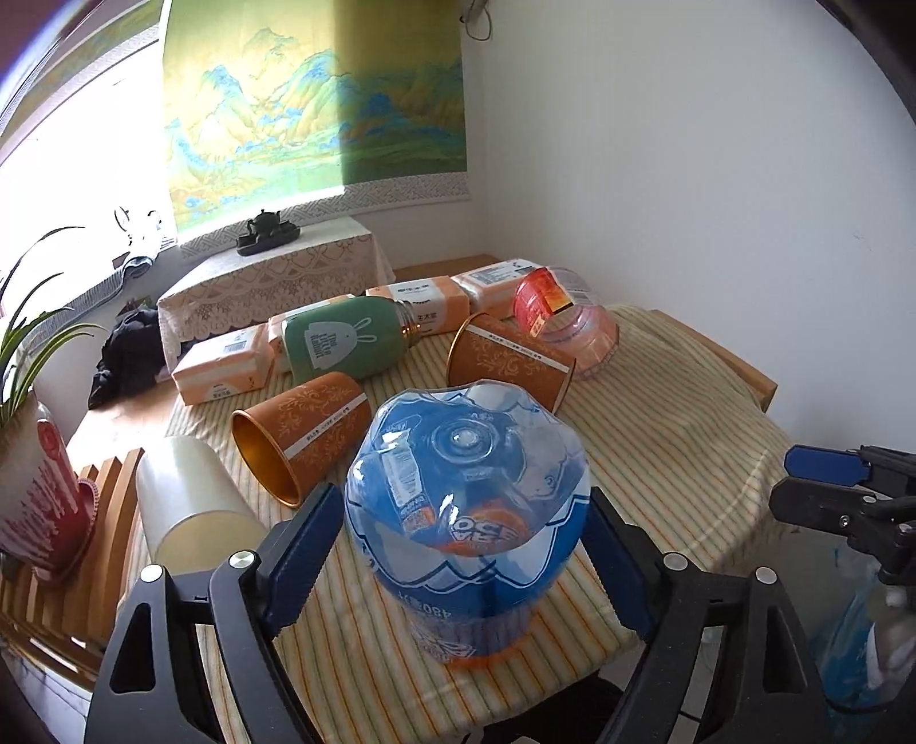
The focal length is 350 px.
The green flask located at (358,337) measures 7 cm across.
The photo places the frosted white cup located at (195,515) at a depth of 12 cm.
